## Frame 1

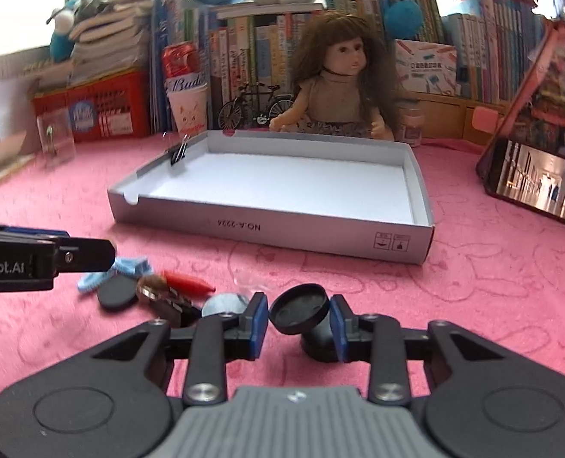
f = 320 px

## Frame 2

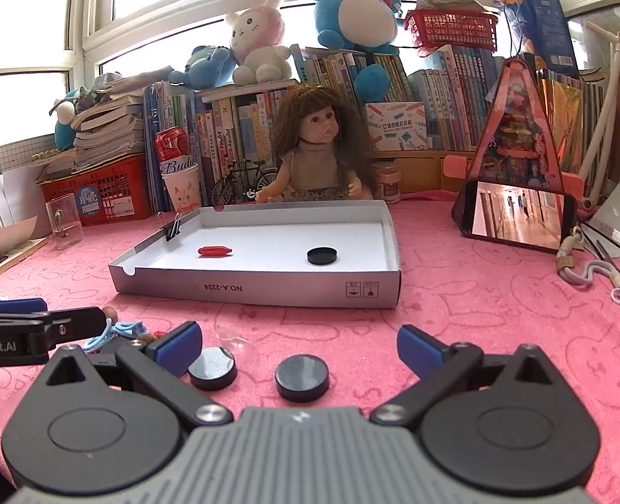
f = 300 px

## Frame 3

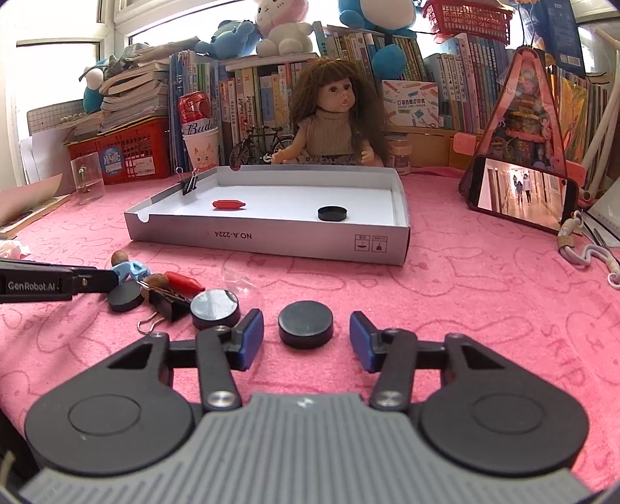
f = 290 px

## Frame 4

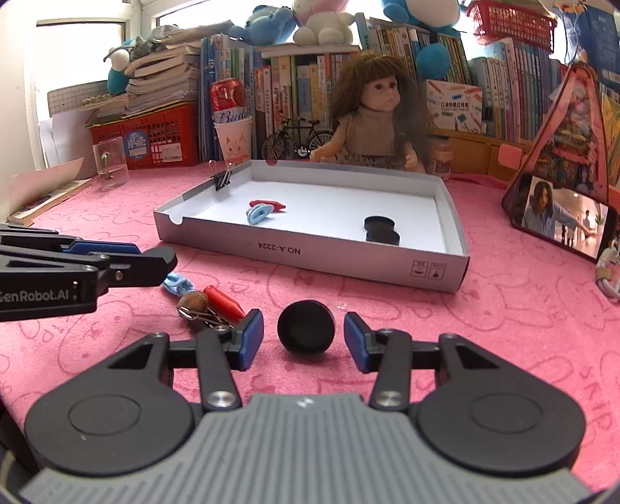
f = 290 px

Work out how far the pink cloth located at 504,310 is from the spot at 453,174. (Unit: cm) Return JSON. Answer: {"result_cm": 38.6}
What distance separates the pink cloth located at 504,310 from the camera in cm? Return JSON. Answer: {"result_cm": 18.9}
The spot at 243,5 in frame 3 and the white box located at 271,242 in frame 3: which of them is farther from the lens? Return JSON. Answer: {"result": "spot at 243,5 in frame 3"}
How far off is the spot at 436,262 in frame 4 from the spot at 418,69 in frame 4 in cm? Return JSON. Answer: {"result_cm": 46.3}
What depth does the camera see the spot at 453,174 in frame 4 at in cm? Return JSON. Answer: {"result_cm": 49.9}
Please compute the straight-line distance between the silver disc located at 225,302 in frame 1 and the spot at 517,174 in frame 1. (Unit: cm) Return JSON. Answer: {"result_cm": 37.2}
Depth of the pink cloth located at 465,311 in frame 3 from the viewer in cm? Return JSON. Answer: {"result_cm": 17.9}
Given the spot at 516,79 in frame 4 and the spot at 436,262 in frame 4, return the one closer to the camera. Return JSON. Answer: {"result": "spot at 436,262 in frame 4"}
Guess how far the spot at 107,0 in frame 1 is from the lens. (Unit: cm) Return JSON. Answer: {"result_cm": 54.7}
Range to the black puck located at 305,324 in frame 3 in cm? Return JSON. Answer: {"result_cm": 16.6}
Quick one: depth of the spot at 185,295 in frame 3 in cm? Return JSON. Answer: {"result_cm": 20.2}
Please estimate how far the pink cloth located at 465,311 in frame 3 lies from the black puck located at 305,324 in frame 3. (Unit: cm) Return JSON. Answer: {"result_cm": 11.4}
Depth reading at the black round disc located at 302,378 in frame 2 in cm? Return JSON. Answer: {"result_cm": 17.6}
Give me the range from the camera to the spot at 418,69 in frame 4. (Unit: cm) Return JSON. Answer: {"result_cm": 46.3}
